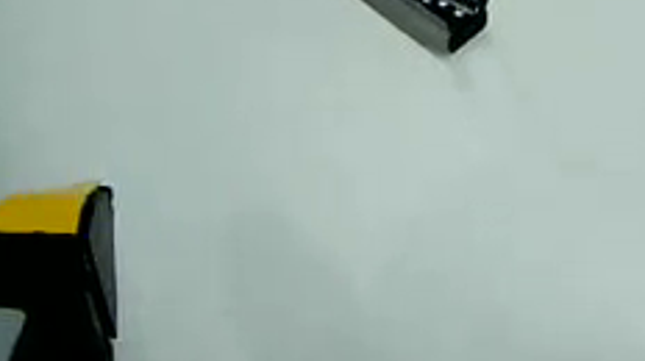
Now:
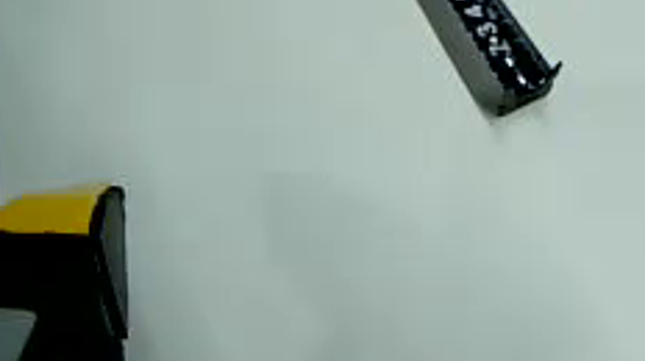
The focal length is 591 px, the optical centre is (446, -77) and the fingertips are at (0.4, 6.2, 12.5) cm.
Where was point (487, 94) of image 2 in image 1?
[432, 36]
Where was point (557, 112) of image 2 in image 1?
[497, 34]
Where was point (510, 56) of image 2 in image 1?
[442, 0]
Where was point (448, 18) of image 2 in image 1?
out of view
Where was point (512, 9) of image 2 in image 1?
out of view
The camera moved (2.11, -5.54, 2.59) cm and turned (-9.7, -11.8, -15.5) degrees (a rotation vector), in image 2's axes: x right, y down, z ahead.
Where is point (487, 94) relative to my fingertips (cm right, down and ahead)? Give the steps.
Same point in image 1: (432, 36)
Lens distortion: small
Without the rotation = (432, 36) rotated by (9.7, 11.8, 15.5) degrees = (537, -55)
Parallax in y = -55 - 94 = -149 px
Pixels from centre = -55 - (-77) = 22 px
Depth = (focal length * move down - pixels from centre * move ahead) / parallax = (591 * (-5.54) - 22 * 2.59) / (-149) = (-3274.14 - 56.98) / (-149) = -3331.12 / (-149) = 22.4 cm
Right of the camera ~ 1.6 cm
Down from the camera ~ 6.7 cm
From the fingertips = (right, down, depth) - fingertips = (1.6, 6.7, 22.4) - (0.4, 6.2, 12.5) = (1.2, 0.5, 9.9) cm
Between the fingers? no
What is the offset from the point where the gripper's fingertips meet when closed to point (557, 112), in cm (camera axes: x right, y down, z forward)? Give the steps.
Same point in image 1: (497, 34)
Lens distortion: small
Without the rotation = (497, 34) rotated by (9.7, 11.8, 15.5) degrees = (601, -38)
Parallax in y = -38 - 112 = -150 px
Pixels from centre = -38 - (-77) = 39 px
Depth = (focal length * move down - pixels from centre * move ahead) / parallax = (591 * (-5.54) - 39 * 2.59) / (-150) = (-3274.14 - 101.01) / (-150) = -3375.15 / (-150) = 22.5 cm
Right of the camera ~ 4.4 cm
Down from the camera ~ 7.6 cm
From the fingertips = (right, down, depth) - fingertips = (4.4, 7.6, 22.5) - (0.4, 6.2, 12.5) = (4.0, 1.4, 10.0) cm
Between the fingers? no
